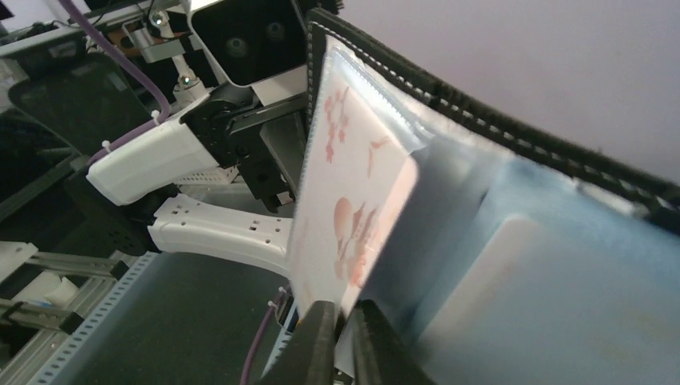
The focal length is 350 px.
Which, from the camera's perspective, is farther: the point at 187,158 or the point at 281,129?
the point at 187,158

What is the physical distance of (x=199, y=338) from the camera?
1.657 feet

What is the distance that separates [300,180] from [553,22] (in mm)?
485

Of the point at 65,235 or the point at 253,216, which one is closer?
the point at 253,216

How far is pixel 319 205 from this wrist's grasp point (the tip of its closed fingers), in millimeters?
42

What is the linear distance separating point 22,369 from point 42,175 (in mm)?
3159

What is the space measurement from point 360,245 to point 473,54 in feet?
1.67

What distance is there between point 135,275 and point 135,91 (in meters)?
1.80

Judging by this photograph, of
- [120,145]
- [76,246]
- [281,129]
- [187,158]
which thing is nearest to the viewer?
[281,129]

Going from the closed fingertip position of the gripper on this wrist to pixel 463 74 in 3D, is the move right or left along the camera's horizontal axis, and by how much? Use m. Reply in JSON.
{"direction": "right", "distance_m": 0.186}

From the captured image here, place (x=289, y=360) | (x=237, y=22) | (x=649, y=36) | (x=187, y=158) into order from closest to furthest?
(x=289, y=360)
(x=237, y=22)
(x=187, y=158)
(x=649, y=36)

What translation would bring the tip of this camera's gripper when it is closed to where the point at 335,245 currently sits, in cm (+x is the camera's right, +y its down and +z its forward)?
(-0.4, -1.8, 1.3)

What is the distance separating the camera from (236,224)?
393 millimetres

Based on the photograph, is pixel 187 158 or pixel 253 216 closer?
pixel 187 158

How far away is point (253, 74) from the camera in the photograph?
157 millimetres

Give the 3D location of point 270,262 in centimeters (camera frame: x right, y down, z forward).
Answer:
(-8.0, 7.6, 38.9)

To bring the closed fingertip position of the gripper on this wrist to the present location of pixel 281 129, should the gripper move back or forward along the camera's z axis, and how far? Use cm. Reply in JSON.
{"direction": "forward", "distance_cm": 6.7}

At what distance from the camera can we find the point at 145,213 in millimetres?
388

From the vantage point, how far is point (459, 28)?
489mm

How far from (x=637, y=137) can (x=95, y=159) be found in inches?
28.64

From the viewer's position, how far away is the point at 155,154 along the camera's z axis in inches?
12.61

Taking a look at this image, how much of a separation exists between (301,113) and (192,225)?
0.28 metres

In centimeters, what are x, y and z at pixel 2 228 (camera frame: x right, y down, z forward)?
(-252.8, 24.9, 254.8)

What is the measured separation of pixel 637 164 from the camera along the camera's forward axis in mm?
546

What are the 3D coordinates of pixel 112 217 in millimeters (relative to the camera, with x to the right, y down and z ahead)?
(-249, 24, 371)

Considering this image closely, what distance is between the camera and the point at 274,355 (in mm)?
456

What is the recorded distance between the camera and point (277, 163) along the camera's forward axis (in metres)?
0.15
